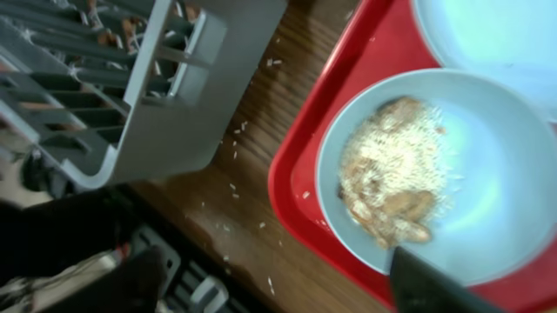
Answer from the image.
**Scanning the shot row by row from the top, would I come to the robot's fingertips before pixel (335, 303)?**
yes

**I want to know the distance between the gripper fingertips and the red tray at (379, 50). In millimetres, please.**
approximately 165mm

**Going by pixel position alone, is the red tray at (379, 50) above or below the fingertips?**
above

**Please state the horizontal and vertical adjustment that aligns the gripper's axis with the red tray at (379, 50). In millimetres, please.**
right: 72mm / up: 56mm

